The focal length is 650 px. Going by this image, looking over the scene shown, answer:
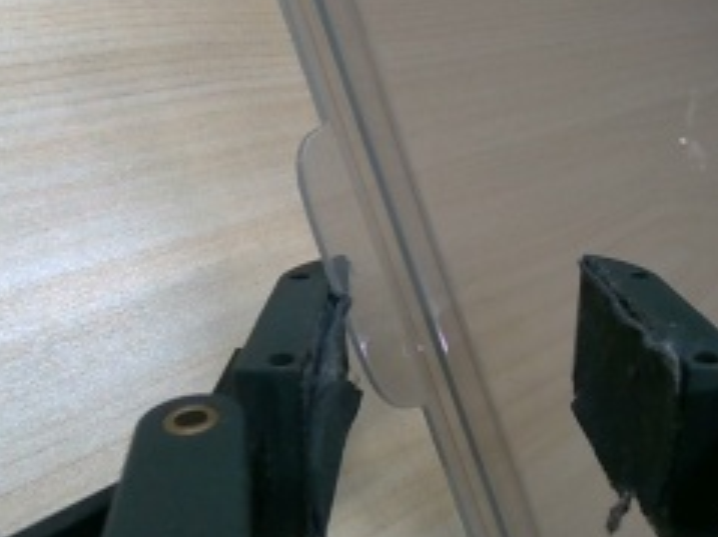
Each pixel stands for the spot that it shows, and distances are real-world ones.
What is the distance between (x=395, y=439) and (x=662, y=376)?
0.172ft

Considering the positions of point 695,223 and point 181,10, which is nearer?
point 181,10

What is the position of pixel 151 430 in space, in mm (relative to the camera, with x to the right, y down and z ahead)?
(-20, 16, 66)

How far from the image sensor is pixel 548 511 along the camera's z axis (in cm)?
11.5

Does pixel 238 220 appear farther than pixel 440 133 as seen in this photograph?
No

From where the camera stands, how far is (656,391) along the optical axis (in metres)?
0.073

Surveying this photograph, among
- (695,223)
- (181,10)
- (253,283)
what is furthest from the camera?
(695,223)

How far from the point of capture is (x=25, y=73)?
12.1cm

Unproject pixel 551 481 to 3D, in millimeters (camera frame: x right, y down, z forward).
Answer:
(36, 40, 120)

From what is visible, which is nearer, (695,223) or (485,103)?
(485,103)

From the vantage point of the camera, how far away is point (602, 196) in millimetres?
180

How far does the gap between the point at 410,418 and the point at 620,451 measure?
35 mm

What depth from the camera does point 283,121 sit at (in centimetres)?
14.1

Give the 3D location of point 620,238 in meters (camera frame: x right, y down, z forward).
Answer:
(0.073, -0.008, 0.177)

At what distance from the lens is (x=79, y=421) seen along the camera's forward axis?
0.328ft

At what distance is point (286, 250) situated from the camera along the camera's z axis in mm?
122

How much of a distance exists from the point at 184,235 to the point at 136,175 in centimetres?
1.4

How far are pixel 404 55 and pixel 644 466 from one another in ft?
0.397

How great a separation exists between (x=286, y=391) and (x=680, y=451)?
4.4cm

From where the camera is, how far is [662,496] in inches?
2.85

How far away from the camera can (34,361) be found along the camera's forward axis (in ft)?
0.332

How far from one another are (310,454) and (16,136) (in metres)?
0.080

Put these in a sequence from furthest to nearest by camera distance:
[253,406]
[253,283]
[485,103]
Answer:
1. [485,103]
2. [253,283]
3. [253,406]
